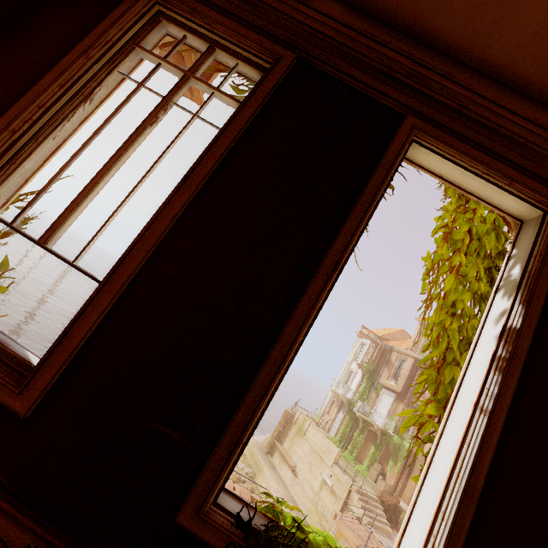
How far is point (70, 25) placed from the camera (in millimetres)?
2014

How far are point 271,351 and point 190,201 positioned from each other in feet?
3.49

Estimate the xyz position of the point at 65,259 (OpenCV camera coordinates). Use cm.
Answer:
(-129, -9, 169)

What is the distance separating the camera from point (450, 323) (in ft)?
8.38

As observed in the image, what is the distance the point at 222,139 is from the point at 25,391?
1.81 metres

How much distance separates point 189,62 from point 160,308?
3722 mm

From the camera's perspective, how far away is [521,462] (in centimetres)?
153

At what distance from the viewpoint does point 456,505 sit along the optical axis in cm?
141

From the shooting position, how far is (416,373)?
2803 cm

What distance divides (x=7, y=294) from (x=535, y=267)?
59138 mm

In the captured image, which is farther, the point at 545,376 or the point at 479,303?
the point at 479,303

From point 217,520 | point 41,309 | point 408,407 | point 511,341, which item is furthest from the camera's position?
point 41,309

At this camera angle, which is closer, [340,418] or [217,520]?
[217,520]

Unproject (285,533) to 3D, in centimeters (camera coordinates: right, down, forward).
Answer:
(6, 143, 150)

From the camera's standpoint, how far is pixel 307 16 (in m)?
2.03

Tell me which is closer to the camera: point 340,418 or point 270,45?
point 270,45

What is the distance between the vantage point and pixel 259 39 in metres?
2.04

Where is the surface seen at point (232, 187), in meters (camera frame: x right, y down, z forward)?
(-0.27, -0.56, 1.80)

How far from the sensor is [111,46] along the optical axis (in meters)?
2.00

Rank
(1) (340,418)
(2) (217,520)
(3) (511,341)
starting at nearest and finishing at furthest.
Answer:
(2) (217,520) < (3) (511,341) < (1) (340,418)

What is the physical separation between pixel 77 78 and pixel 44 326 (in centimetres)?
4908

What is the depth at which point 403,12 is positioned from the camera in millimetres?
1948

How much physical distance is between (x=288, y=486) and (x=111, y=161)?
31.4 metres
